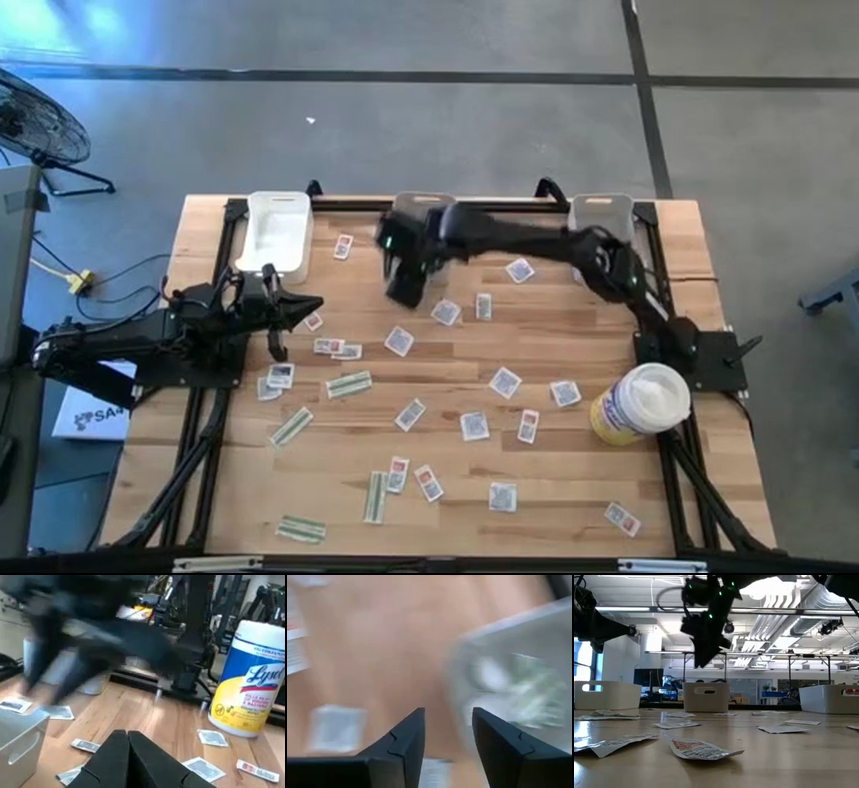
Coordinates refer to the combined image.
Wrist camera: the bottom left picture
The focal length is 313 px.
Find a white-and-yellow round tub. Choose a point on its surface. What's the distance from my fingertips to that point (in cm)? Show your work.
Where the fingertips would meet: pixel (131, 750), depth ≈ 11.0 cm
White-and-yellow round tub: pixel (254, 678), depth ≈ 57.8 cm
Ahead = object depth - fingertip depth = 57.8 - 11.0 = 46.8 cm
Right of the fingertips ≈ 27.3 cm
Down from the fingertips ≈ -5.3 cm
Straight-line distance = √(ahead² + right² + down²) = √(46.8² + 27.3² + (-5.3)²) = 54.4 cm
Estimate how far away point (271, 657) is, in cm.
56.1
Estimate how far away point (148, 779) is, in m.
0.074
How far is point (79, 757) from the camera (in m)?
0.437
